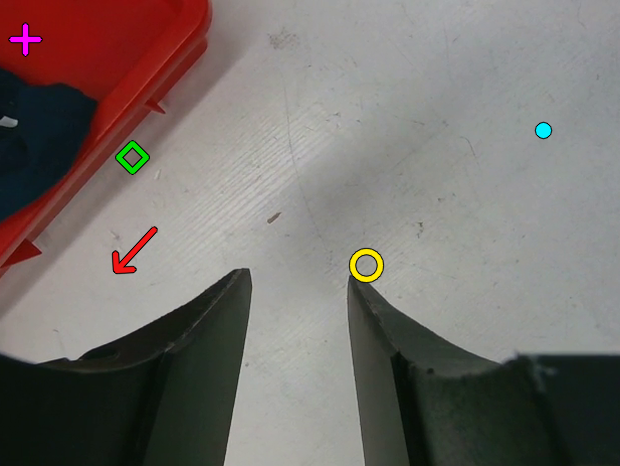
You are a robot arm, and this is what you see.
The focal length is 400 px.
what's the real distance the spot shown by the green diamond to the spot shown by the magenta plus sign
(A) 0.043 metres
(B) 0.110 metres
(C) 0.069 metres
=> (B)
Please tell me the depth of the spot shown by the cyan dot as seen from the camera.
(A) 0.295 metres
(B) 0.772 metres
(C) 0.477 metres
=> (A)
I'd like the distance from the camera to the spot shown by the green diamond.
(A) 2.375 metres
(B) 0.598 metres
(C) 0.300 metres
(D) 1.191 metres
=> (C)
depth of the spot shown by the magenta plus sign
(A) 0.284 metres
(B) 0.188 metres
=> (A)
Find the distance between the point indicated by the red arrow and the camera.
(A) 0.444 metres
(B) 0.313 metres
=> (B)
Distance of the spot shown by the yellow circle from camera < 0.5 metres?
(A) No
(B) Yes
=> (B)
